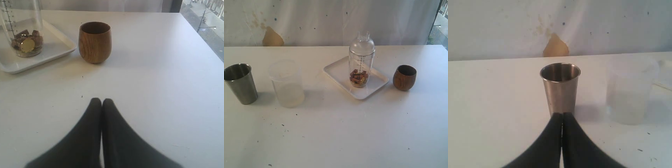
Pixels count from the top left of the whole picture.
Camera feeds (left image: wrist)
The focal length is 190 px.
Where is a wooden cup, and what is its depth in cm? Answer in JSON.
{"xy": [95, 42], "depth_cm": 42.4}
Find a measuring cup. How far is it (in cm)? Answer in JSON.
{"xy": [19, 21], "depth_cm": 43.5}
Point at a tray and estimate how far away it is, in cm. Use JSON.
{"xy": [54, 50], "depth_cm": 51.8}
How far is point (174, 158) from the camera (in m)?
0.273
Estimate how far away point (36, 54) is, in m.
0.495
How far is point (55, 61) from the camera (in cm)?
47.5
